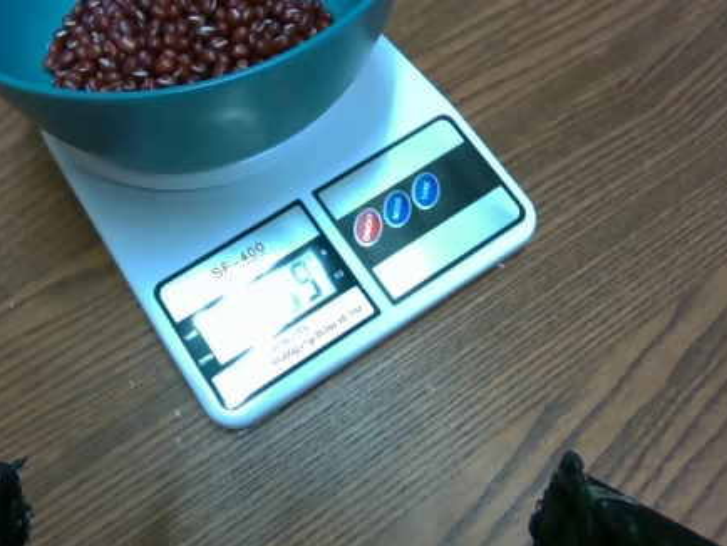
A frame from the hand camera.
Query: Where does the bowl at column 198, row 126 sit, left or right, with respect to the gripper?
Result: left
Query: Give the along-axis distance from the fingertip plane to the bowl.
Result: about 8.5 cm
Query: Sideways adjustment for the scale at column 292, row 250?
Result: right: 0.1 cm
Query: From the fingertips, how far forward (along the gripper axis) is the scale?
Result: about 12.7 cm
